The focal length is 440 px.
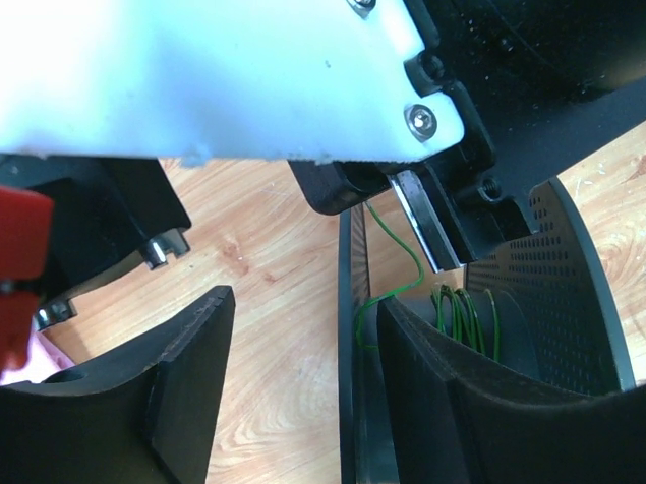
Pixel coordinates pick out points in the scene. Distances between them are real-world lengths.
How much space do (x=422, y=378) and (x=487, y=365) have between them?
1.3cm

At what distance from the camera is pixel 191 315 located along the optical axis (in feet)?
0.374

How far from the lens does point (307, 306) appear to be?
308 mm

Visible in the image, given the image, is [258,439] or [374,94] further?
[258,439]

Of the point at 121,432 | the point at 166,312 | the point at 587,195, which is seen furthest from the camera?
the point at 166,312

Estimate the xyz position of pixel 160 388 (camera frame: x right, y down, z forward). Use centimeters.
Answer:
(-2.9, 2.6, 7.6)

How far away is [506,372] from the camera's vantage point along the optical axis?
0.085 metres

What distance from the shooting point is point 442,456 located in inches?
3.02

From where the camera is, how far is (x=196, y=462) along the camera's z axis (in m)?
0.104

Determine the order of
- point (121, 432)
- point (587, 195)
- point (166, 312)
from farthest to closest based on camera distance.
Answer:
point (166, 312) → point (587, 195) → point (121, 432)

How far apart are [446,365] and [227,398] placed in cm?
25.3

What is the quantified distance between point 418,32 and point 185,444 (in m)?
0.093

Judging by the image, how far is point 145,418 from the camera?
0.070m

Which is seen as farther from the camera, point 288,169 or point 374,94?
point 288,169

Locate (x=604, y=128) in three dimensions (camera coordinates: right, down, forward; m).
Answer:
(0.053, -0.022, 0.085)

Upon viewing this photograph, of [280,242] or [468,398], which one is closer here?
[468,398]

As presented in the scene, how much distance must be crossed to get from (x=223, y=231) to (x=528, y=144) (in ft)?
0.898

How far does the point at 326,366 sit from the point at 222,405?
0.079 meters

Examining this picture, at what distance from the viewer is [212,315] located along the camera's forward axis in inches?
4.58

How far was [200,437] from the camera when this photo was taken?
0.106m

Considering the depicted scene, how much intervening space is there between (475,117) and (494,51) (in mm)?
13

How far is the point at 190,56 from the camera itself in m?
0.042

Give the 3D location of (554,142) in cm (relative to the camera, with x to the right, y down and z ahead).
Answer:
(3.9, -1.7, 7.6)
